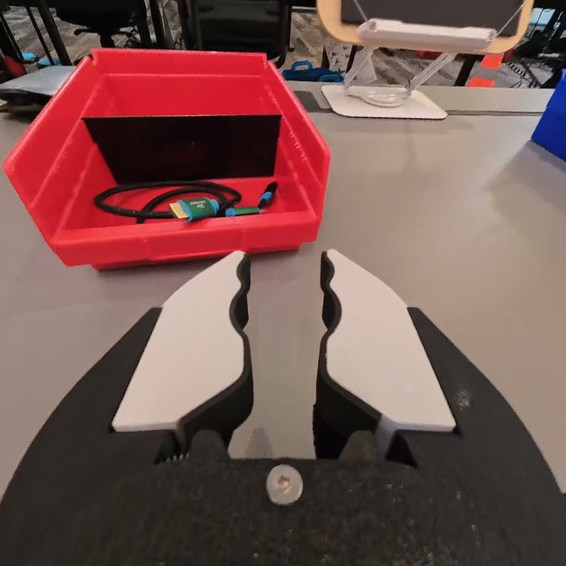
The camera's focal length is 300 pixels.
### Please report the distance between the lens and the bin seen at 171,236. Measure in meters.
Around 0.231 m.

### What distance is there between the spot at pixel 310,95 and the bin seen at 171,236? Measure in meters.
Around 0.521 m.

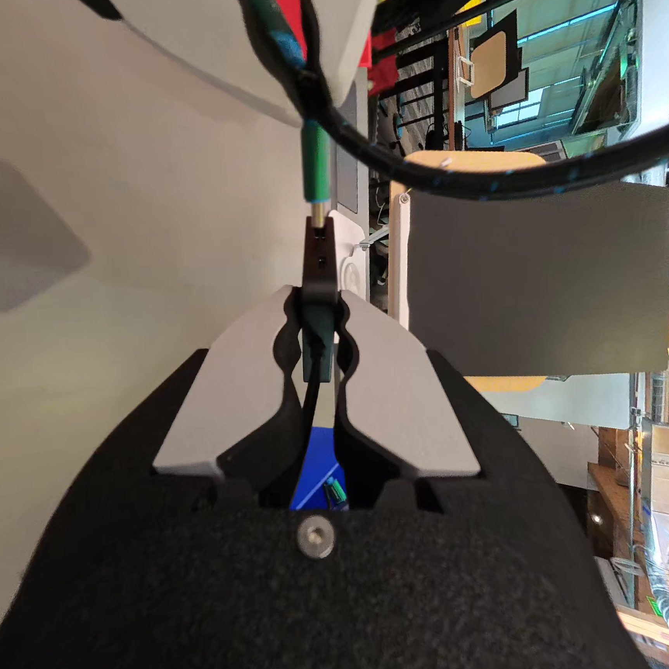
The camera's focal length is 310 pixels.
### Please report the distance between the lens and the switch seen at 318,266. Measure in meters.
Around 0.119 m.

### What distance is there between the green plug seen at 316,165 and the switch seen at 318,266? Measure in meters.
Around 0.036 m.

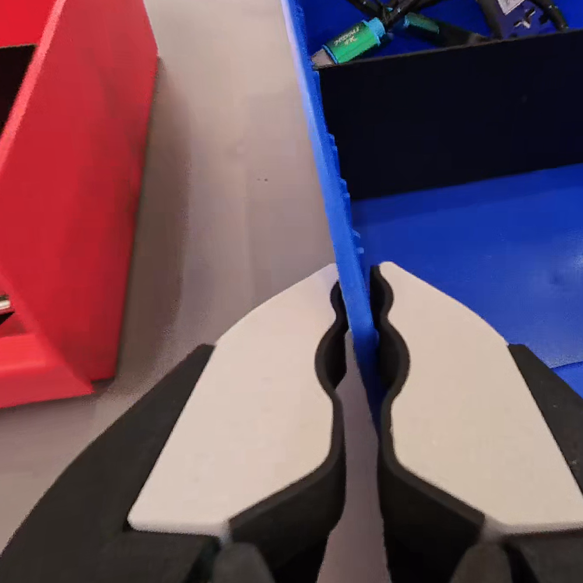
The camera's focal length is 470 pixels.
### Please report the distance between the lens and the black divider seen at 505,113. Measure in meters.
Around 0.212 m.

### What distance is there between the black divider seen at 505,113 and the red bin seen at 51,119? Measure in meters.
Around 0.190 m.

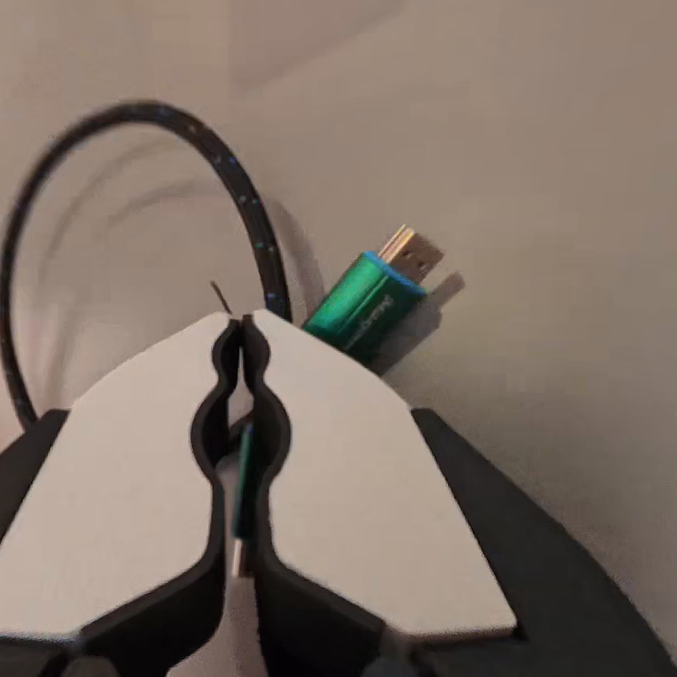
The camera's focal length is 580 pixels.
### Please report the distance between the lens and the spot at pixel 343,600. Measure in meters.
Around 0.066 m.

### What distance is there between the spot at pixel 343,600 and the spot at pixel 475,500? Measure in meters.
Around 0.025 m.

